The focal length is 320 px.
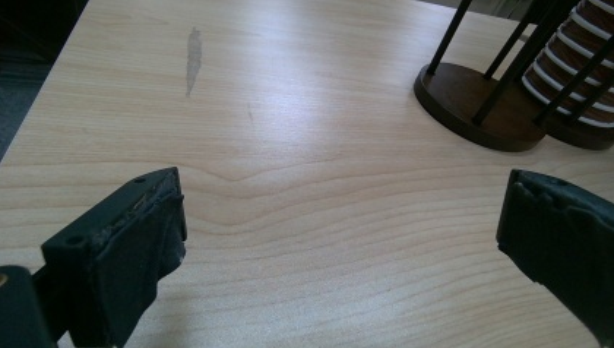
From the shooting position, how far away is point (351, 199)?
16.1 centimetres

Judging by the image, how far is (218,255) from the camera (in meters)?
0.12

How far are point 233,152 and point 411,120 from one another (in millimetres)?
133

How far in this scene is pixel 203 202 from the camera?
0.457 ft

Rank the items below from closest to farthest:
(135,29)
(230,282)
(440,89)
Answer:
(230,282), (135,29), (440,89)

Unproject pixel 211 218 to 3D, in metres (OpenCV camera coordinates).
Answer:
(-0.041, 0.019, 0.135)

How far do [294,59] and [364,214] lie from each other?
0.488 ft

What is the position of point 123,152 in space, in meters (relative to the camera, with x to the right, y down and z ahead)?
(-0.085, -0.010, 0.147)

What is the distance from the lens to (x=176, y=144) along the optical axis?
0.16 metres

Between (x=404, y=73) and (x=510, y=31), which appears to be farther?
(x=510, y=31)

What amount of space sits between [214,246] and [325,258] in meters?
0.05

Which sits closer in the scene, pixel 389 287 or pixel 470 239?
pixel 389 287

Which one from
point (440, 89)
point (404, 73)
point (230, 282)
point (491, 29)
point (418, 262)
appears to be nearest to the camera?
point (230, 282)

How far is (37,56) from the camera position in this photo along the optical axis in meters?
0.94

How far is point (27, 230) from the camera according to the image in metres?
0.11

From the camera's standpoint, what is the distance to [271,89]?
0.694 feet

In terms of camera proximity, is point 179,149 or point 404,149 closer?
point 179,149

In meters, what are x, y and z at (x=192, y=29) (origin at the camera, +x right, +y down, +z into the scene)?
(-0.088, -0.110, 0.242)

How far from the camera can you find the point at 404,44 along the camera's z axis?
1.089 ft

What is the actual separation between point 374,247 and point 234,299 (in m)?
0.07

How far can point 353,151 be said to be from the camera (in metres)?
0.19

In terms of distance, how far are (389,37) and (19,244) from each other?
33.9 centimetres

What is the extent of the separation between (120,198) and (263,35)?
0.755ft
